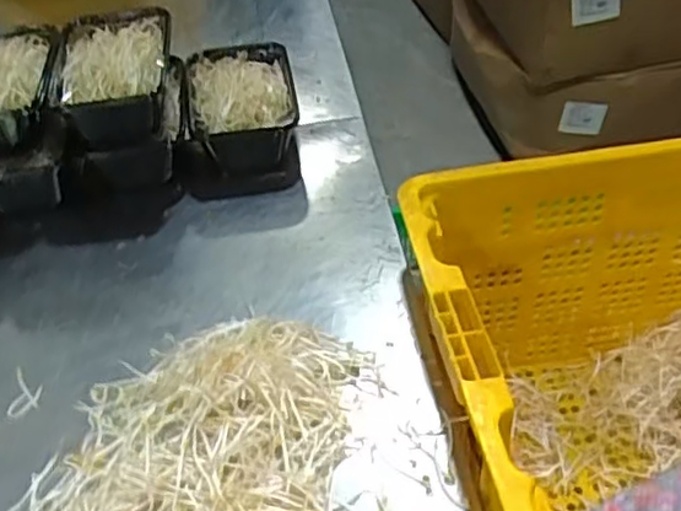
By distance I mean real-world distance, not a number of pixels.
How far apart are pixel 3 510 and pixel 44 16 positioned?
97.4 centimetres

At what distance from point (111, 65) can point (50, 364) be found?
309mm

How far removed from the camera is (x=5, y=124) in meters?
0.792

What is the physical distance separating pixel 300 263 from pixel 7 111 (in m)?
0.333

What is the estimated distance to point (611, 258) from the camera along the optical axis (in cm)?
85.1

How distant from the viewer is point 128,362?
70.2cm

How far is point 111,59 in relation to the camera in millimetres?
804

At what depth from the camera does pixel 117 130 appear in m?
0.812

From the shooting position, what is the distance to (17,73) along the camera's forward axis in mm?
809

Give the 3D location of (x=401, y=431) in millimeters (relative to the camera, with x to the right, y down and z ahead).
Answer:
(50, 144, 642)

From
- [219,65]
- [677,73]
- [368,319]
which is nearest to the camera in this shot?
[368,319]

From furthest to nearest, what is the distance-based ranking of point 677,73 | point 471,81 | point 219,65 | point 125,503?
point 471,81 → point 677,73 → point 219,65 → point 125,503

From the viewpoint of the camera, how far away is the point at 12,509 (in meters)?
0.603

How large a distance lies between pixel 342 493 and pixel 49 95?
491mm

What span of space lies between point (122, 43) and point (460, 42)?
56.30 inches

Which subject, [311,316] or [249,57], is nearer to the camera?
[311,316]

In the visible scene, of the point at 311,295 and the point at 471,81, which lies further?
the point at 471,81

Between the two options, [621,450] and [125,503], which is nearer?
[125,503]

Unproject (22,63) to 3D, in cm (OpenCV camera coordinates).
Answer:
(-33.6, -20.3, 82.2)

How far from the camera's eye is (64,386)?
27.11 inches

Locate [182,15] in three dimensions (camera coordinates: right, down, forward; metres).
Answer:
(-0.242, -0.366, 1.193)

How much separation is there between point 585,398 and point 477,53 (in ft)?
4.251

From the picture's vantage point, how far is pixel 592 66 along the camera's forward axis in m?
1.874
